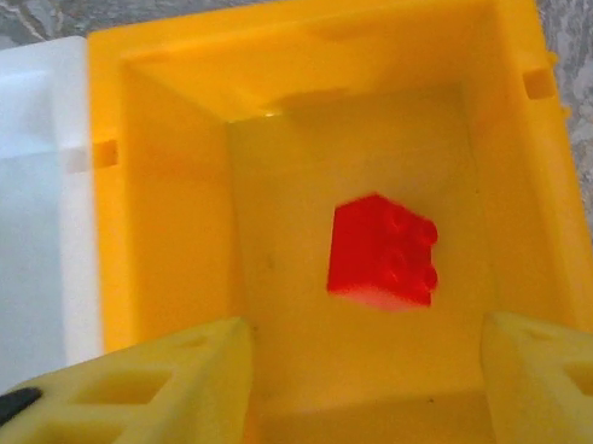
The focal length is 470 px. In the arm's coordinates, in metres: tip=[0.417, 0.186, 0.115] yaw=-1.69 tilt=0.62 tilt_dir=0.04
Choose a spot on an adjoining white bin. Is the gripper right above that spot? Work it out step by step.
Adjoining white bin: at (36, 293)
Going straight down, the gripper lands at: (385, 301)
Offset right in the image ≈ -0.150 m
Offset up in the image ≈ -0.002 m
Image right, in the arm's axes = (cos(yaw), sin(yaw)) = (cos(-1.69), sin(-1.69)) = (-0.119, -0.993)
Image up, in the arm's axes = (-sin(yaw), cos(yaw)) = (0.993, -0.119)
Move = offset right × image right + offset up × image up = -0.150 × (-0.119, -0.993) + (-0.002) × (0.993, -0.119) = (0.016, 0.149) m
Target = tip + move = (0.417, 0.186) + (0.016, 0.149) = (0.433, 0.335) m
Length of the move = √(0.016² + 0.149²) = 0.150 m
Lined up (within 0.02 m)? 0.150 ≥ 0.02, so no
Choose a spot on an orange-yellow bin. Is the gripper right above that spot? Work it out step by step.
Orange-yellow bin: at (243, 121)
Going straight down, the gripper lands at: (385, 301)
Offset right in the image ≈ -0.060 m
Offset up in the image ≈ 0.069 m
Image right, in the arm's axes = (cos(yaw), sin(yaw)) = (cos(-1.69), sin(-1.69)) = (-0.119, -0.993)
Image up, in the arm's axes = (-sin(yaw), cos(yaw)) = (0.993, -0.119)
Move = offset right × image right + offset up × image up = -0.060 × (-0.119, -0.993) + 0.069 × (0.993, -0.119) = (0.076, 0.051) m
Target = tip + move = (0.417, 0.186) + (0.076, 0.051) = (0.493, 0.237) m
Length of the move = √(0.076² + 0.051²) = 0.092 m
Lined up (within 0.02 m)? 0.092 ≥ 0.02, so no
